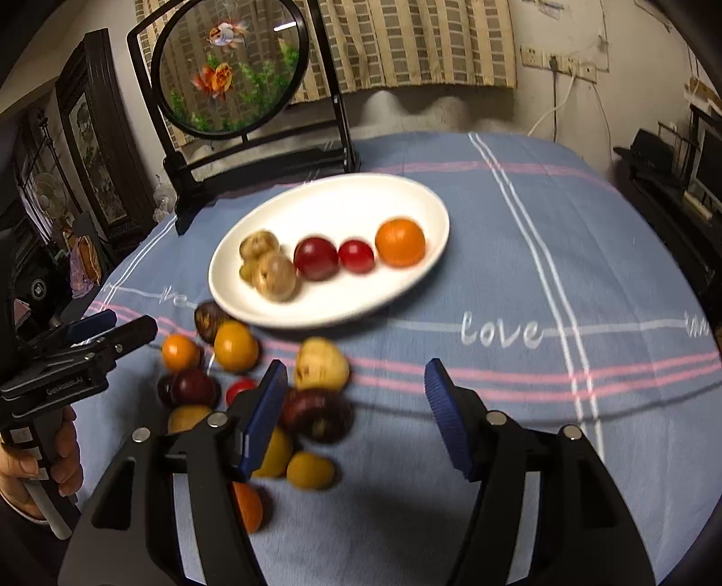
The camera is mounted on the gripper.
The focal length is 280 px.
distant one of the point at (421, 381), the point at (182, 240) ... The point at (182, 240)
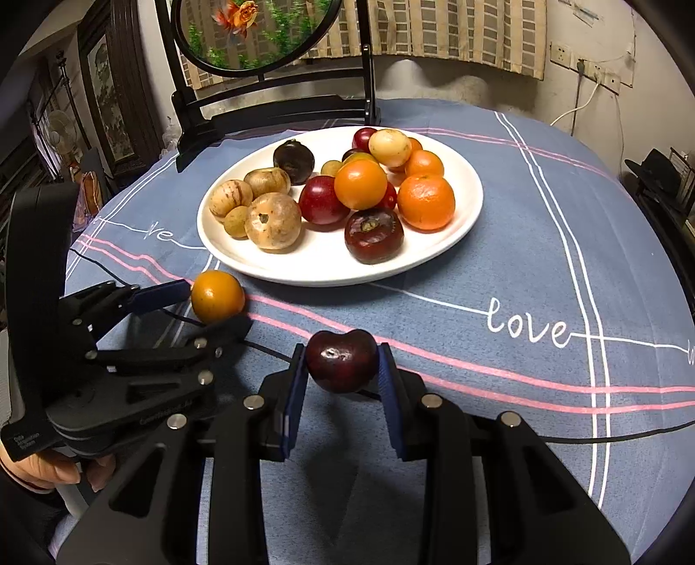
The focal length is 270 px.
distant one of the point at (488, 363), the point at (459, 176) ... The point at (459, 176)
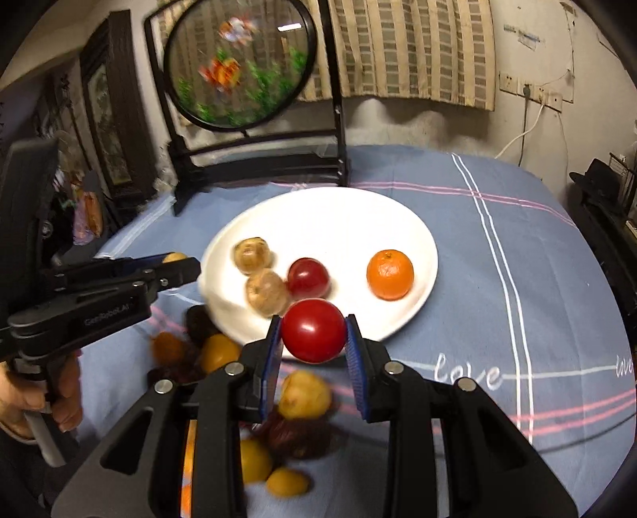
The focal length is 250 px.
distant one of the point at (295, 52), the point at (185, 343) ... The point at (295, 52)
